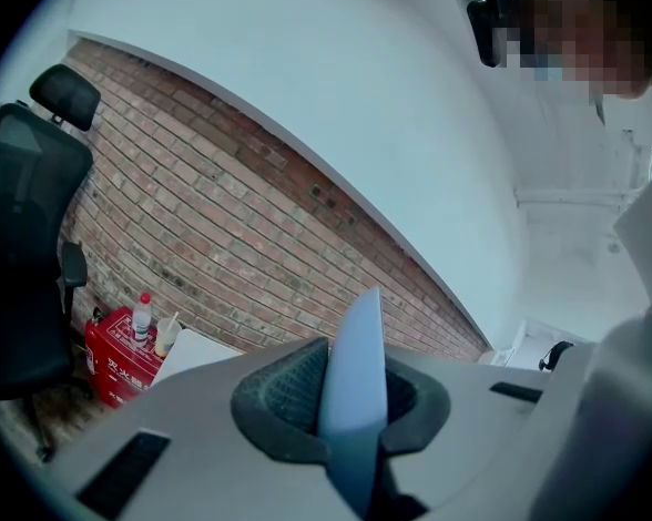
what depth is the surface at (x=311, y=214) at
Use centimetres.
~66.1 centimetres
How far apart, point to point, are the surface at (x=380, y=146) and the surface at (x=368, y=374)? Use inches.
~27.4 inches
